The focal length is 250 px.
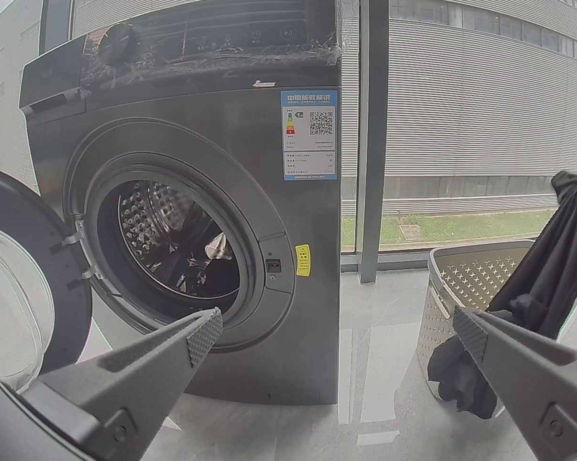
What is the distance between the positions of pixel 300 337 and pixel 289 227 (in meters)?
0.228

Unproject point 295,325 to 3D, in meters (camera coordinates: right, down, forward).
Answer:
(0.010, 0.169, 0.435)

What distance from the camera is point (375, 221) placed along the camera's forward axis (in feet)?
2.897

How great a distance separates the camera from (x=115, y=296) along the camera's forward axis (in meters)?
0.496

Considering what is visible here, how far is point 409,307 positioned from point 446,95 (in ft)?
2.793

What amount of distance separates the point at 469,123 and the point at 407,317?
2.700 feet

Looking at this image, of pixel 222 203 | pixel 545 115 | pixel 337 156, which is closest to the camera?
pixel 337 156

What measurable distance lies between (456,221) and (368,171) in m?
0.573

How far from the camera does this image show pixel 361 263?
97.9 cm

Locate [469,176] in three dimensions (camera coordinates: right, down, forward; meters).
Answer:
(0.791, -0.218, 0.888)

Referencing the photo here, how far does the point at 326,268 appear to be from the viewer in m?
0.369

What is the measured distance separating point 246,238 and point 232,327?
0.201 meters

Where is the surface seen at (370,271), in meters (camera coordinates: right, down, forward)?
(0.331, 0.178, 0.994)

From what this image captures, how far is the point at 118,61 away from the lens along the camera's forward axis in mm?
256

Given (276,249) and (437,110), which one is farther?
(437,110)

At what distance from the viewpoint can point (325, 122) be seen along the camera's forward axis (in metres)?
0.272

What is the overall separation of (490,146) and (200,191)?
1138mm

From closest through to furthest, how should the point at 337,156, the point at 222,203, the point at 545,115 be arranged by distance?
the point at 337,156 → the point at 222,203 → the point at 545,115

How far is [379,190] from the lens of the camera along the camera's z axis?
2.699 feet

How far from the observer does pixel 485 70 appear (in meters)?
0.661

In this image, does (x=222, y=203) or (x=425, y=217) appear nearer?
(x=222, y=203)

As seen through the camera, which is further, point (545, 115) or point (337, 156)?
point (545, 115)

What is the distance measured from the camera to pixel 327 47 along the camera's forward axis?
222mm
